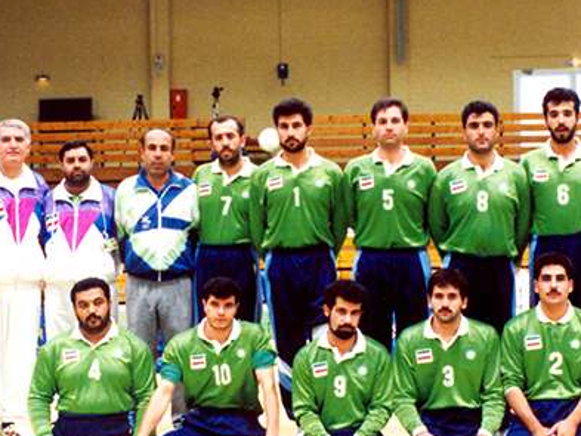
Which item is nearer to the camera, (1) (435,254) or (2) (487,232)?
(2) (487,232)

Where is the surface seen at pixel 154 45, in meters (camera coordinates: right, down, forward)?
(-3.15, -4.03, 19.90)

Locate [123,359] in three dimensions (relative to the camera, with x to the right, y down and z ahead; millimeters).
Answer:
(-1031, 881, 5257)

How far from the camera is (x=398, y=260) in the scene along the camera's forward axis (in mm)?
5320

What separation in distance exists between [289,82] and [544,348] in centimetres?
1542

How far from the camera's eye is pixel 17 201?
5.90 m

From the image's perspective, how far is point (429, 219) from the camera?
5.41m

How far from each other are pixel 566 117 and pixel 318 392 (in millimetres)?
2365

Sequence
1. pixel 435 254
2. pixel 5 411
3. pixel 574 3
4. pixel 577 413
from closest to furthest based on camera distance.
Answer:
pixel 577 413, pixel 5 411, pixel 435 254, pixel 574 3

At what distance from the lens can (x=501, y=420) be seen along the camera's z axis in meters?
4.98

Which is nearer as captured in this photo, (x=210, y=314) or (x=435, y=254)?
(x=210, y=314)

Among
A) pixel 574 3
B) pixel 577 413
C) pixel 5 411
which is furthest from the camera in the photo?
pixel 574 3

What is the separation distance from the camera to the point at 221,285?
503 centimetres

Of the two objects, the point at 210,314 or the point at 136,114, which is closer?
the point at 210,314

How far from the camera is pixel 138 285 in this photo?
19.3 feet

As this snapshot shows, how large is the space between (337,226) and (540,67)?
48.2 ft

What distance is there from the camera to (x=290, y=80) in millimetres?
19655

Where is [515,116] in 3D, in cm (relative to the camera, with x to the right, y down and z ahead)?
(478, -218, 1750)

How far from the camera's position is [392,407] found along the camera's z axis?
488 centimetres

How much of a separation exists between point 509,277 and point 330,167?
4.49 feet

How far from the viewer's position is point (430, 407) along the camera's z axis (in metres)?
4.93

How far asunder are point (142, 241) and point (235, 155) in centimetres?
87

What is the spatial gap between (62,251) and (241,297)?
4.21 ft
